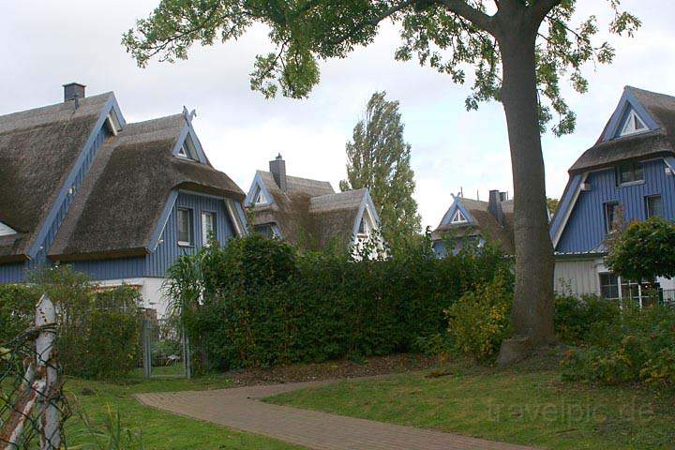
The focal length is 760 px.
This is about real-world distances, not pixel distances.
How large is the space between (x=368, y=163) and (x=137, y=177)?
27957 millimetres

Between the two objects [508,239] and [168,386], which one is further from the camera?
[508,239]

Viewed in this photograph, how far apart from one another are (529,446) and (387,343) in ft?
29.1

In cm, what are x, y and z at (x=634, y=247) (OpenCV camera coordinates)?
(801, 62, 2052)

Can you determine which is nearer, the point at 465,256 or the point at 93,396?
the point at 93,396

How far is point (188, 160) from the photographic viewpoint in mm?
27812

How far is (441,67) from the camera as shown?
19.5 meters

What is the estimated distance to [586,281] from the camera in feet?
92.0

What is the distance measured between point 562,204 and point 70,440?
99.9ft

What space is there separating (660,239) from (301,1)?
1133 cm

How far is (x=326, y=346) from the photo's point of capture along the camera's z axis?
52.4 feet

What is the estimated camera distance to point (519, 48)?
14328mm

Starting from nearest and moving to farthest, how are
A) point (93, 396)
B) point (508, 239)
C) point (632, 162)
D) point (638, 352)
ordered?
1. point (638, 352)
2. point (93, 396)
3. point (632, 162)
4. point (508, 239)

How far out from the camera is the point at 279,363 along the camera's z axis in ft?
51.4

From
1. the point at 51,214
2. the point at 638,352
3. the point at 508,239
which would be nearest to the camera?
the point at 638,352

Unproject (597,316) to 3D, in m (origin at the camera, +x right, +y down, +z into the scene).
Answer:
(5.52, 1.94, 16.11)

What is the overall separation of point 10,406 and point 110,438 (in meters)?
0.81

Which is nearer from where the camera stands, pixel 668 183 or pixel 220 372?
pixel 220 372

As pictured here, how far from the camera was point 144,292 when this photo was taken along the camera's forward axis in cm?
2570

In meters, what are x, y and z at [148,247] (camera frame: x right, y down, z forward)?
(-6.15, 0.72, 24.73)

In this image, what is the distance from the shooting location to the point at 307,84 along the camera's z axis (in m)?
19.1

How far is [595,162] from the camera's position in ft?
103

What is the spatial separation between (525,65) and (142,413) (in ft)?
30.1
